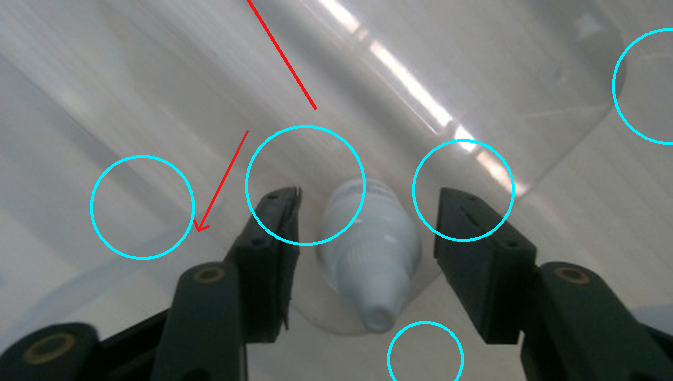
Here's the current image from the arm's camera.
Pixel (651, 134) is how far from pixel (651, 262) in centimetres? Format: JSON {"answer_cm": 5.9}
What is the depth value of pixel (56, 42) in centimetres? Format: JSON {"answer_cm": 14.3}
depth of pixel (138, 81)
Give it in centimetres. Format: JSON {"answer_cm": 14.6}
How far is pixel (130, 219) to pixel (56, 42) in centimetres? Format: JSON {"answer_cm": 8.0}
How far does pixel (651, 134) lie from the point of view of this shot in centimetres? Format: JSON {"answer_cm": 14.5}
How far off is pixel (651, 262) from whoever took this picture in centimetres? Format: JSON {"answer_cm": 15.6}
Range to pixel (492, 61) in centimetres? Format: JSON {"answer_cm": 14.1}
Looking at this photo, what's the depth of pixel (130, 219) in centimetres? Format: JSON {"answer_cm": 15.7}
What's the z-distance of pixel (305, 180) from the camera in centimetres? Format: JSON {"answer_cm": 15.2}
